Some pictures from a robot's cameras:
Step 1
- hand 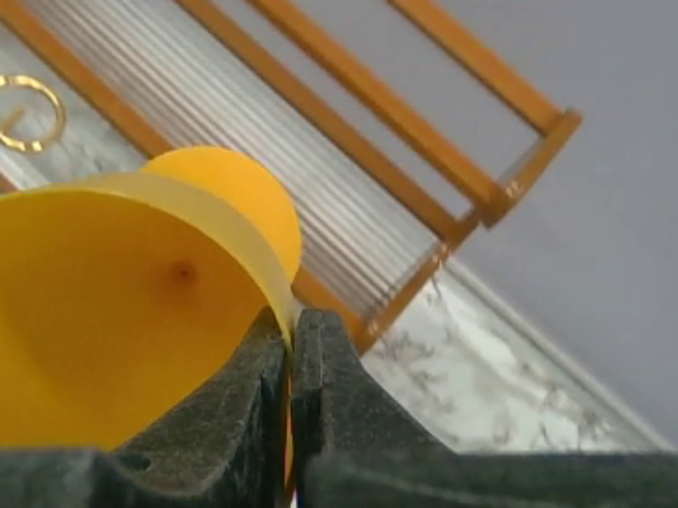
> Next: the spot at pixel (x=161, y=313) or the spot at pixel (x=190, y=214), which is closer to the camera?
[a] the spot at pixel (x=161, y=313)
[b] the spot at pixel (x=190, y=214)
[b]
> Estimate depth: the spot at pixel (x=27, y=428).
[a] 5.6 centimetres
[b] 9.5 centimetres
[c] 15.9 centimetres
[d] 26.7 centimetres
[c]
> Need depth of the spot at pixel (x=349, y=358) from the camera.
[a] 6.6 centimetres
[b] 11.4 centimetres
[b]
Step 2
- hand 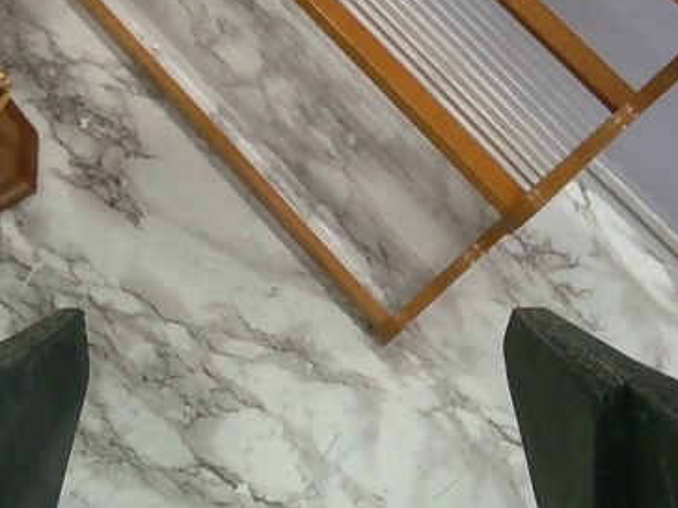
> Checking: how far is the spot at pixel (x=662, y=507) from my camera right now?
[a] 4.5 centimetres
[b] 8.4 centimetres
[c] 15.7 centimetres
[b]
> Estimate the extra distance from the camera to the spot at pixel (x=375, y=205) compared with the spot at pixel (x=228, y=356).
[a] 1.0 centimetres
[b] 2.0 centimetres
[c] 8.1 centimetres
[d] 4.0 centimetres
[c]
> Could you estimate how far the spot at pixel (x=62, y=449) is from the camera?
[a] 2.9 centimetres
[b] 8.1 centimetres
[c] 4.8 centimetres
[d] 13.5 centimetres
[d]
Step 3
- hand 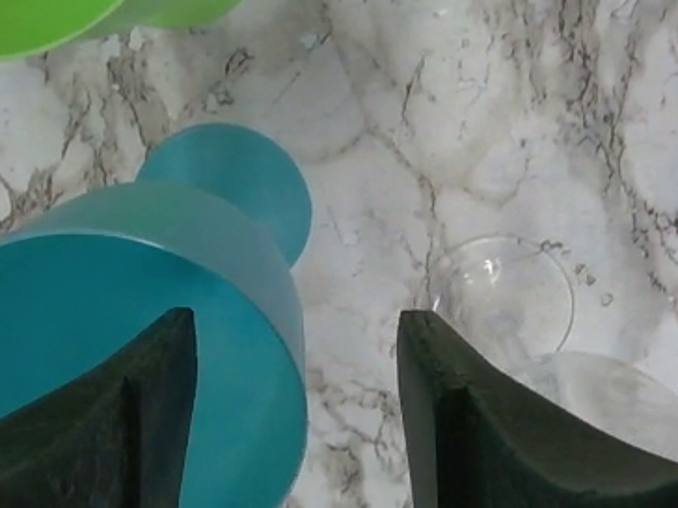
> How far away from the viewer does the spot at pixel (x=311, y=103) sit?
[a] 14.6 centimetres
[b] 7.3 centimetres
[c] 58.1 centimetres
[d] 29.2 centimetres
[d]
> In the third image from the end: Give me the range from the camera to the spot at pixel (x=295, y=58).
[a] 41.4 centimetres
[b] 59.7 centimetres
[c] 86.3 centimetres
[b]
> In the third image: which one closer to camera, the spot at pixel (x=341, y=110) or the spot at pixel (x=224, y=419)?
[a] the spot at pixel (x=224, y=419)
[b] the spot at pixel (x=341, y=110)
[a]
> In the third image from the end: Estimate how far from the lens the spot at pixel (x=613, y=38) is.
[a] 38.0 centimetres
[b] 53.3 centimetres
[b]
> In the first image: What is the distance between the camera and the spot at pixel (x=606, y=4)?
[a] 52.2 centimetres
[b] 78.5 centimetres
[a]
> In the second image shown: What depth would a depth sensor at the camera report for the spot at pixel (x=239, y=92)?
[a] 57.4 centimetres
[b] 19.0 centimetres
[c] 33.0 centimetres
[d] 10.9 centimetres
[a]
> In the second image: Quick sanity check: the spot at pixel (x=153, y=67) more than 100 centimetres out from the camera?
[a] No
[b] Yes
[a]
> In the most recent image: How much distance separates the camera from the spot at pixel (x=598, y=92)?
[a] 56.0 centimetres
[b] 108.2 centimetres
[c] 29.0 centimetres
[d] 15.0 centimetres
[c]
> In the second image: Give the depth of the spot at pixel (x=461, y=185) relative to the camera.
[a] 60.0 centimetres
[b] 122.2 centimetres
[a]
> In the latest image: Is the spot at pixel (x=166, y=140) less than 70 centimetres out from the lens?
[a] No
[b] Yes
[b]
